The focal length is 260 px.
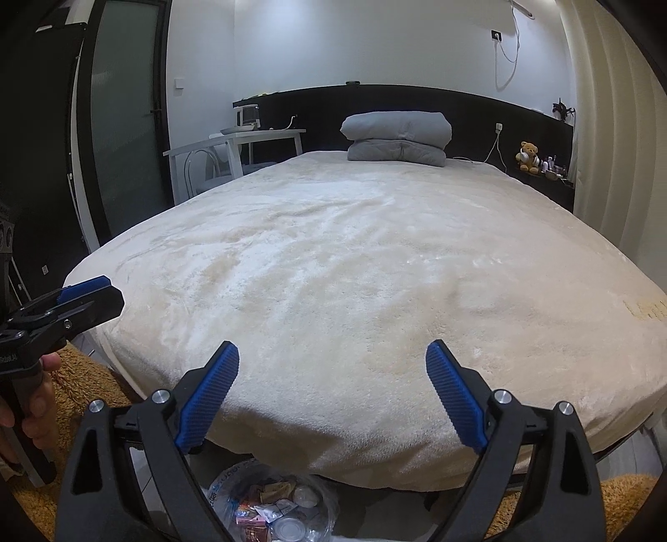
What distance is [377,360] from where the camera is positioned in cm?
22.3

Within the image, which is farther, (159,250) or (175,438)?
(159,250)

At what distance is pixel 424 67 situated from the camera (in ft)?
4.52

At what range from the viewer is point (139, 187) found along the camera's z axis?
119.3 centimetres

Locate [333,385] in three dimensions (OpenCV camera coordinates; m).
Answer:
(0.003, 0.095, 0.210)

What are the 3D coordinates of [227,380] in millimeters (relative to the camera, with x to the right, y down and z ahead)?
(-43, 43, 94)

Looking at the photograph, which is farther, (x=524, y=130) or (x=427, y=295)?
(x=524, y=130)

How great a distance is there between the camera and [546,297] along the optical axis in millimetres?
247

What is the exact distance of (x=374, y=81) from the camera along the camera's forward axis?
1.55 meters

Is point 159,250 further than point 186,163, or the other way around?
point 186,163

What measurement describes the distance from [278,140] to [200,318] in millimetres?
2081

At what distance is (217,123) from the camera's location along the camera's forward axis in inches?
68.36

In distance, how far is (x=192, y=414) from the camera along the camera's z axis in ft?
0.21

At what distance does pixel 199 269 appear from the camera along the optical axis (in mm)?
339

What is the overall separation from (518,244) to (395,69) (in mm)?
1892

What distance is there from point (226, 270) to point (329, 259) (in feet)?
0.48

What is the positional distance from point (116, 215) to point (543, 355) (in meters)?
1.77

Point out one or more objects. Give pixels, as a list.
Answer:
- trash bag (271, 507)
